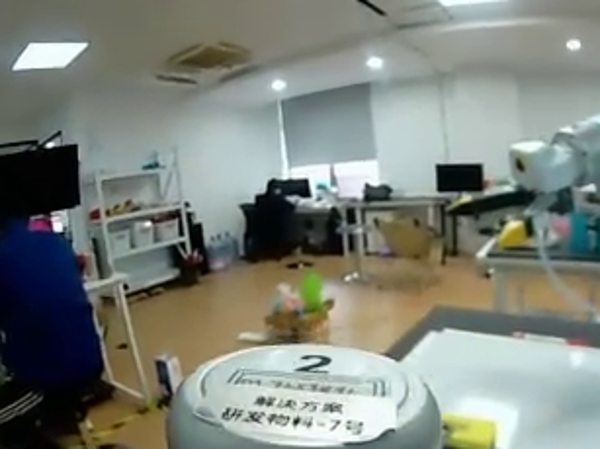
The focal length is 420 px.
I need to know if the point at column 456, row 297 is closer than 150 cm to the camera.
No
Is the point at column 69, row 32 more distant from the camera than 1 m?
Yes
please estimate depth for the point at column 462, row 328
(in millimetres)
740 mm
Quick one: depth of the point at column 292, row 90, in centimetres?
576.8 cm
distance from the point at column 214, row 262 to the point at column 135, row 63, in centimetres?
286.6 cm
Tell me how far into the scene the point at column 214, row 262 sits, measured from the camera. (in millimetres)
5586 mm
